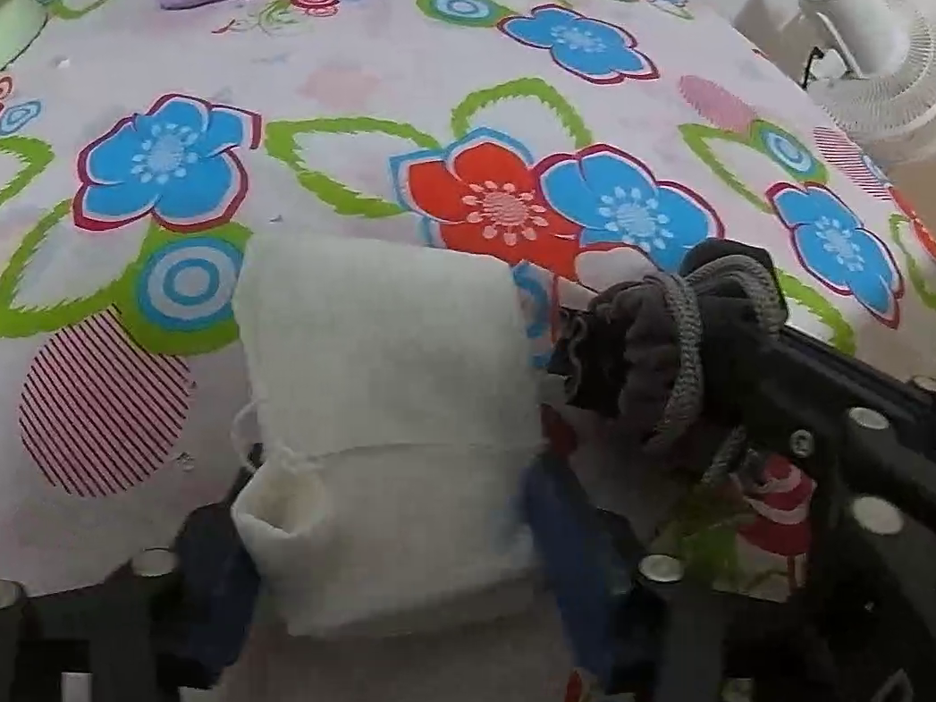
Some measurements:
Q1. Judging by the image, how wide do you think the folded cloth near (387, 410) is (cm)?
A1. 5.8 centimeters

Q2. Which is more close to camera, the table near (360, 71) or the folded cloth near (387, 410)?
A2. the folded cloth

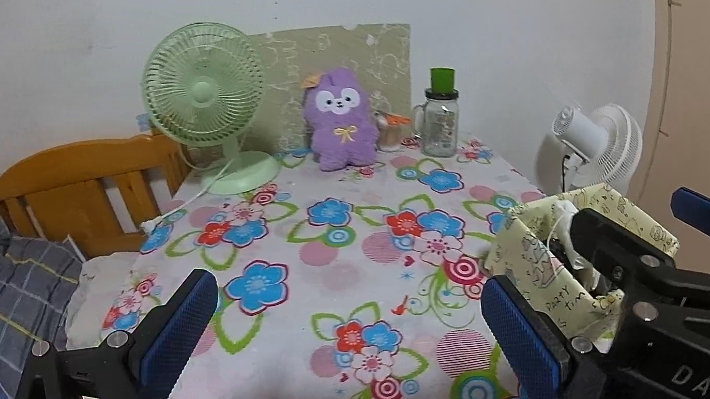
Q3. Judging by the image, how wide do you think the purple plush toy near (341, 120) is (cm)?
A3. 13.1 centimeters

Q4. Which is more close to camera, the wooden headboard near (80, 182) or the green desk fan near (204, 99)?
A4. the green desk fan

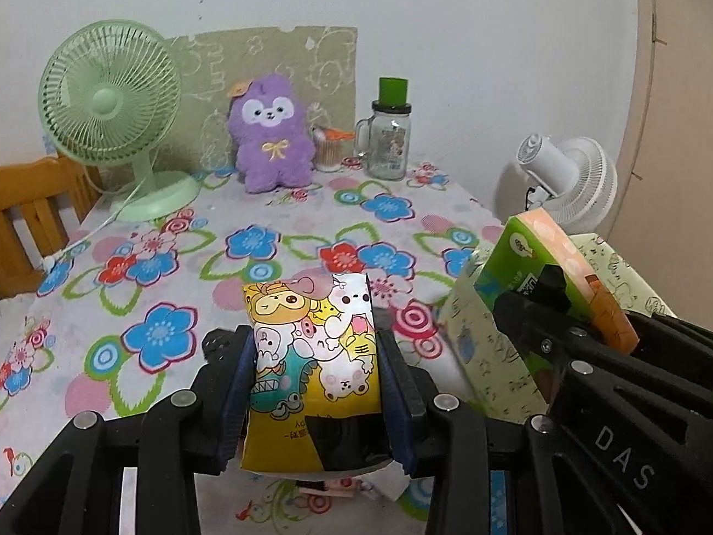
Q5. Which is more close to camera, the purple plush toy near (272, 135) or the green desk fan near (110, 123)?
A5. the green desk fan

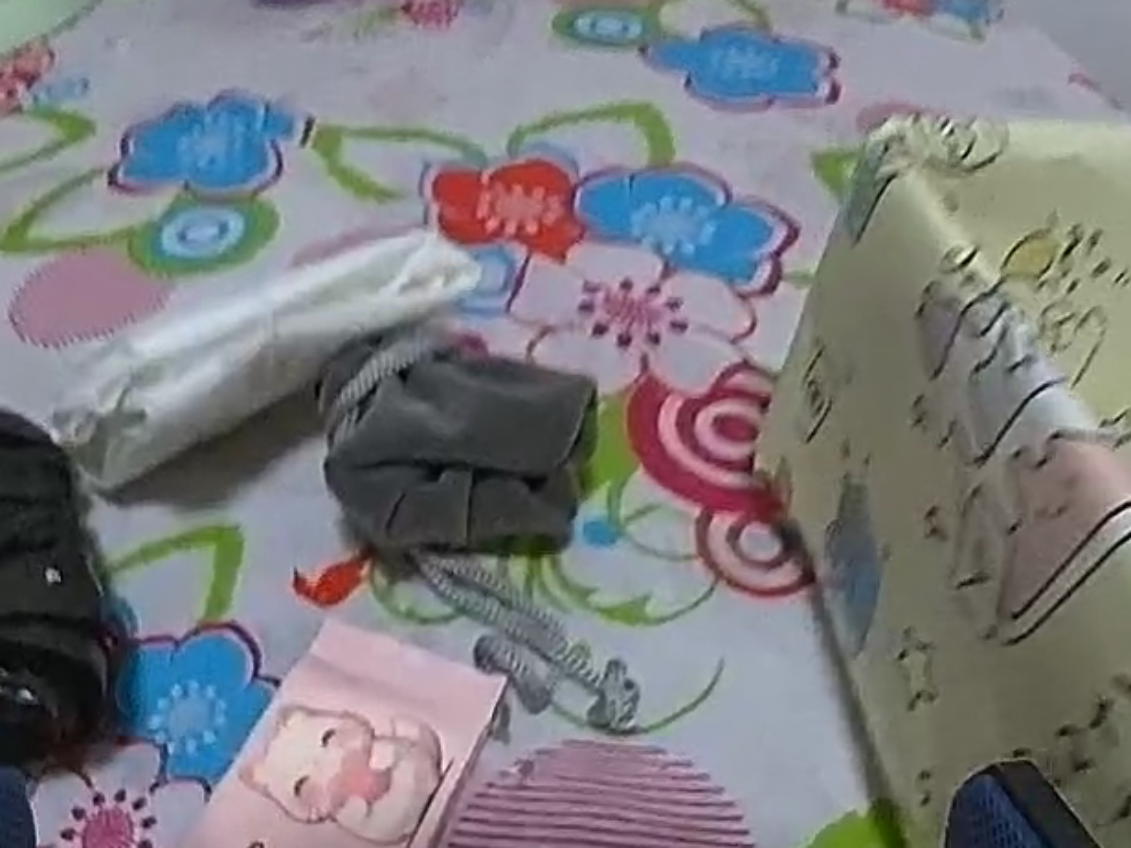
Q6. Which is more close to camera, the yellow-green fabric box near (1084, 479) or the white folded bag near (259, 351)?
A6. the yellow-green fabric box

